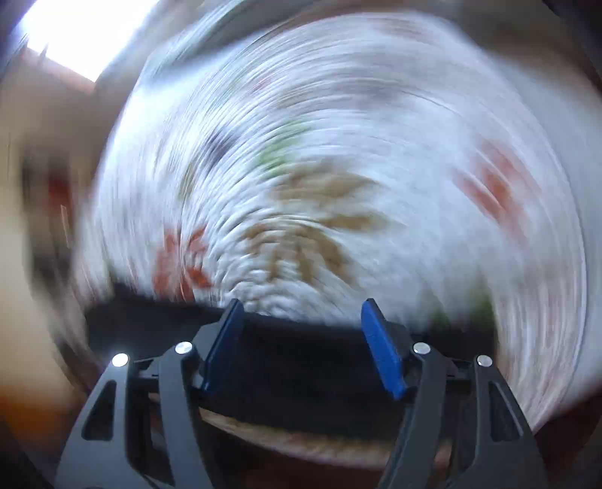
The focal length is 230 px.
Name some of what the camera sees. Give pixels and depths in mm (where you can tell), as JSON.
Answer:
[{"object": "pants", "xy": [301, 361]}, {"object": "quilt", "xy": [376, 169], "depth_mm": 223}]

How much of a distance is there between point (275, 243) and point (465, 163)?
22.5cm

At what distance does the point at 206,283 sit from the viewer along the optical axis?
11.85 inches

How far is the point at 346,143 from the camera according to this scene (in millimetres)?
244

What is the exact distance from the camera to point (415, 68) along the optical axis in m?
0.221

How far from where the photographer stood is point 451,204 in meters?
0.182

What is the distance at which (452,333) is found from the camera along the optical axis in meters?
0.167

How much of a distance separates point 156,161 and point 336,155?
0.502m

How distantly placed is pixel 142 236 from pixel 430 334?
54.4 cm

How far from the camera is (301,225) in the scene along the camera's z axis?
0.248 metres

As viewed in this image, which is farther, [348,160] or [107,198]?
[107,198]

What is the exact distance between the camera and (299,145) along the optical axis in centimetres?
27.4

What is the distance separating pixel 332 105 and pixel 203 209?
0.244 m

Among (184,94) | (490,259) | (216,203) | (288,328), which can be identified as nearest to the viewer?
(490,259)

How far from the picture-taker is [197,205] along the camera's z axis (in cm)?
34.1

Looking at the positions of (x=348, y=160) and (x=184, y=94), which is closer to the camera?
(x=348, y=160)

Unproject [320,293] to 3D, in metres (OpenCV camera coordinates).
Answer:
(0.018, 0.047, 0.226)

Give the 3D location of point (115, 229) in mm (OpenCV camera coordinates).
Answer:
(-561, -53, 529)
